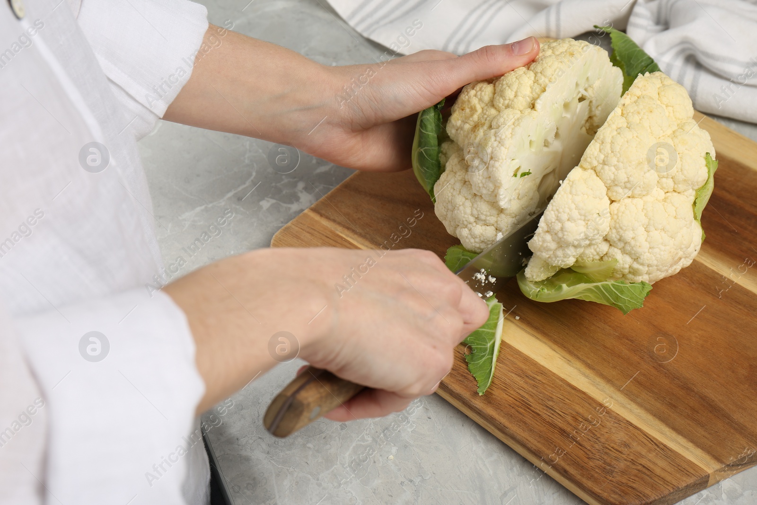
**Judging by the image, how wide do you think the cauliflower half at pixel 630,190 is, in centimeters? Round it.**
It measures about 17 cm.

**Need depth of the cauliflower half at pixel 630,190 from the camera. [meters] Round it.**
It's about 0.60 m away.

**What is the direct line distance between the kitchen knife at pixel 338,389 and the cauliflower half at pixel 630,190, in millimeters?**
Around 269 mm.

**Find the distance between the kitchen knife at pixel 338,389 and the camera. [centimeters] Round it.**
46 cm, roughly.

